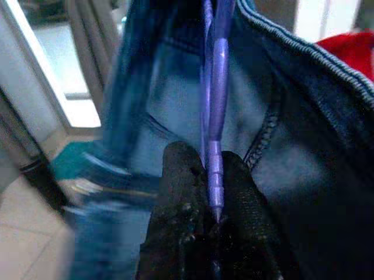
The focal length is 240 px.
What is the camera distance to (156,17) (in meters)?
0.155

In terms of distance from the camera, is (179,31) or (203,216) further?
(179,31)

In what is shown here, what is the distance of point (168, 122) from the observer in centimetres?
18.0

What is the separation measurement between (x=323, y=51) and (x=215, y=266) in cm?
7.1

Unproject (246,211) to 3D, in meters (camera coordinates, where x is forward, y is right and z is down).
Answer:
(0.060, 0.015, 0.019)

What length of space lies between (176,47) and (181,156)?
119 millimetres

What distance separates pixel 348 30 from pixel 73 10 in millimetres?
885

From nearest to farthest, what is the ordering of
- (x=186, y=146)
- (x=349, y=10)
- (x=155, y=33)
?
(x=186, y=146), (x=155, y=33), (x=349, y=10)

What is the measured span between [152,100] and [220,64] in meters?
0.115

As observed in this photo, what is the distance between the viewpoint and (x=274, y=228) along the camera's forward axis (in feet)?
0.186

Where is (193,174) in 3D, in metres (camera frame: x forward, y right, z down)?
(0.071, 0.002, 0.011)

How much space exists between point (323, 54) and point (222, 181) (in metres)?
0.051

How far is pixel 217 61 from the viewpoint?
0.069 meters

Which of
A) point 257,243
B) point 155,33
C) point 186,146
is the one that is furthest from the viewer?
point 155,33

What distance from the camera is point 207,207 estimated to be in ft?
0.209

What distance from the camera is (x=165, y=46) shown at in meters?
0.172

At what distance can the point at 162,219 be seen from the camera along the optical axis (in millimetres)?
60

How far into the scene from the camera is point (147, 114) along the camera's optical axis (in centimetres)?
17.7

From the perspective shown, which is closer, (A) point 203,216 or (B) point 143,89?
(A) point 203,216

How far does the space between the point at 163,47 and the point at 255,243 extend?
0.153m

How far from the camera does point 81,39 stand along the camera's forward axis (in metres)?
0.906

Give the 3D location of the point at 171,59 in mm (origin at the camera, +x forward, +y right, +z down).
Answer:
(176, -12, -59)

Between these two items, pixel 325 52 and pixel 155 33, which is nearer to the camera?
pixel 325 52
